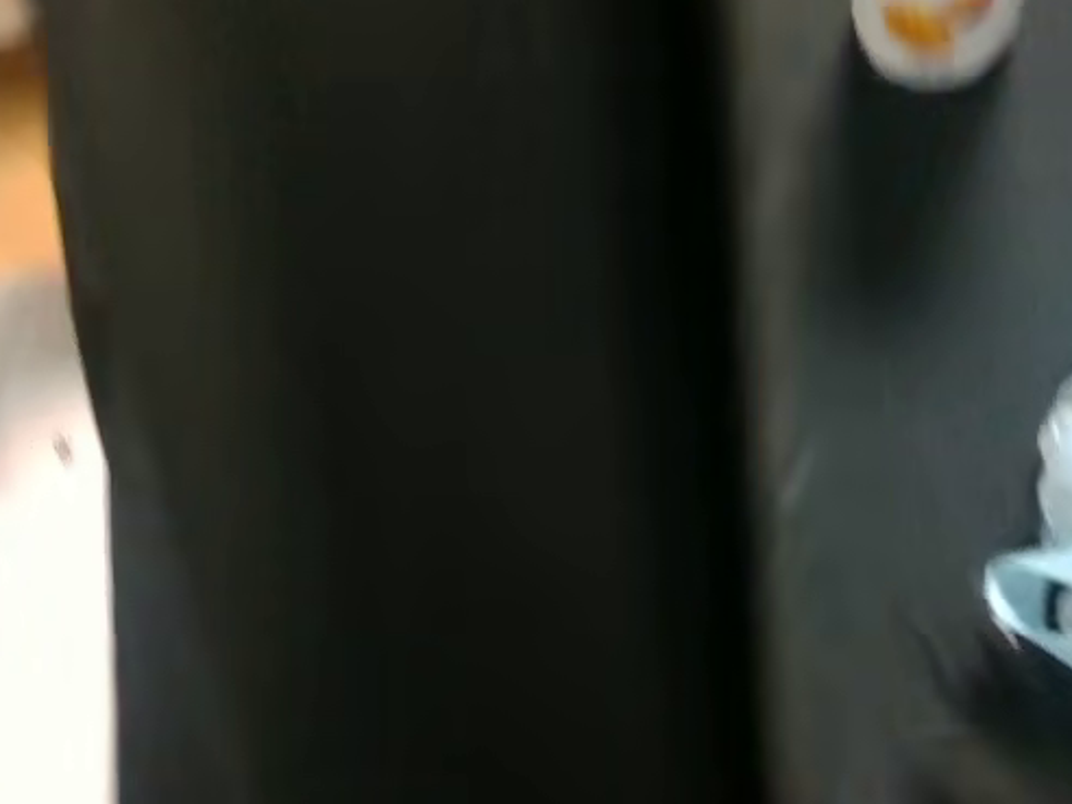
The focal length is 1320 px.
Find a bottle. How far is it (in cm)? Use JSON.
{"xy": [938, 1], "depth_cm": 38.1}
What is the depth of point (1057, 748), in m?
0.37
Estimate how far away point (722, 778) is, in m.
0.38
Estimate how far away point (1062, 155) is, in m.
0.41
